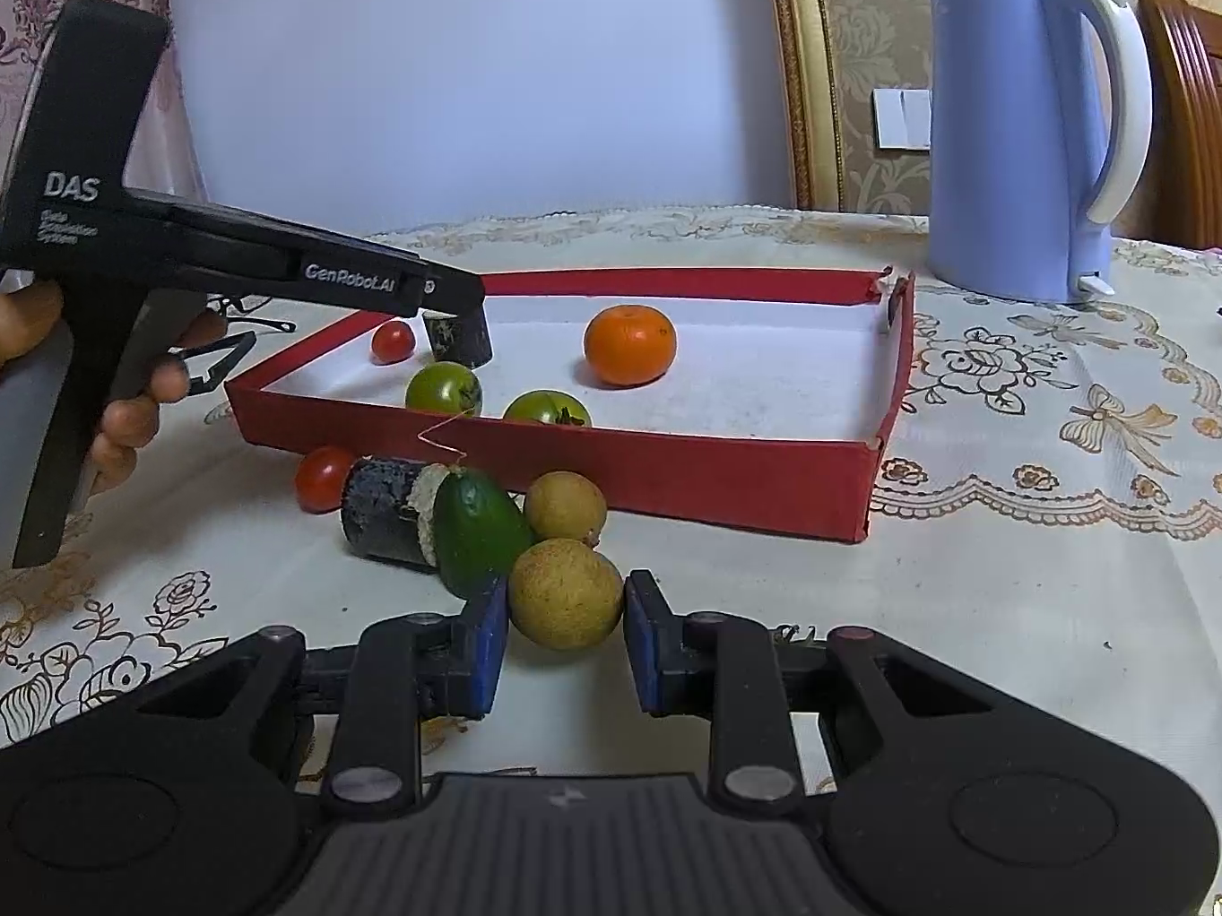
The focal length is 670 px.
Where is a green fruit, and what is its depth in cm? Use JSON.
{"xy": [480, 527], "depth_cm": 19.2}
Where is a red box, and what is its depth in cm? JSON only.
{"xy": [788, 345], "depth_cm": 33.7}
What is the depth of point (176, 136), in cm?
122.1
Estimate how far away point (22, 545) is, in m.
0.164
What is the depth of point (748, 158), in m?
0.988
